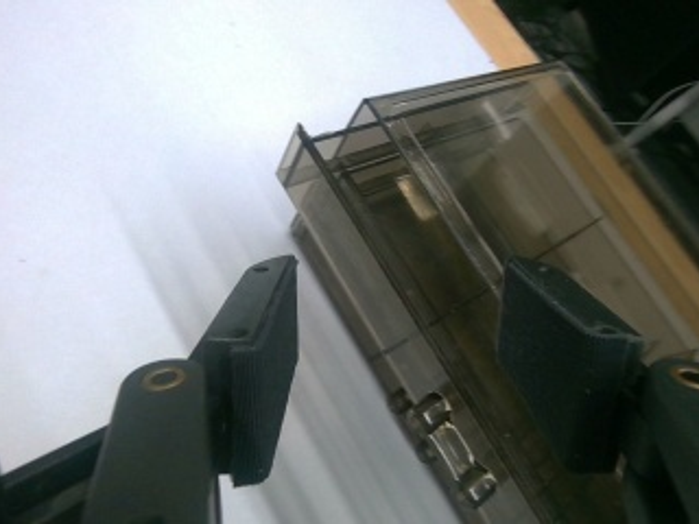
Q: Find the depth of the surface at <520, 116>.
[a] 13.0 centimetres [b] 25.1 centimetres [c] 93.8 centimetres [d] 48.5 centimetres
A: b
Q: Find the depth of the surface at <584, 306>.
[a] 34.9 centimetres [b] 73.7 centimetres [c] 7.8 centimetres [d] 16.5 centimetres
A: c
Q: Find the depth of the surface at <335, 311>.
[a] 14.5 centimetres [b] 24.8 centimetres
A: b
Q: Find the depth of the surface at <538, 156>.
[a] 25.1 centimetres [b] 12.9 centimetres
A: a
